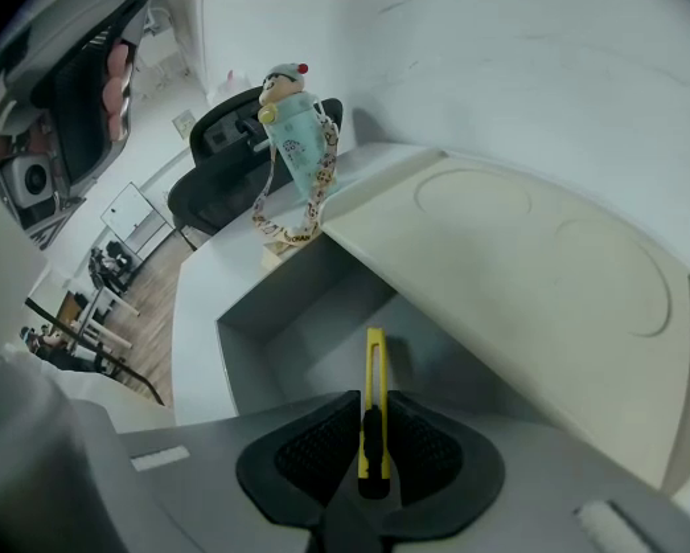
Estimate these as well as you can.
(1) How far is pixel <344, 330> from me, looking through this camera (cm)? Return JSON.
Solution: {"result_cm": 16.0}
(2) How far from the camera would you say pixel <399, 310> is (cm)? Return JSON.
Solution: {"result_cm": 15.4}
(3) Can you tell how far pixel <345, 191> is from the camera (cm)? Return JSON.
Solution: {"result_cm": 14.2}
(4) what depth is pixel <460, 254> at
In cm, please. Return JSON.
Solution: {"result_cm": 8.9}
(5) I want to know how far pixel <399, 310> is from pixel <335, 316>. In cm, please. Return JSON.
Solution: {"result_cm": 5.6}
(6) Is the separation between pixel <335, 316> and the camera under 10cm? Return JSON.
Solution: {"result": false}
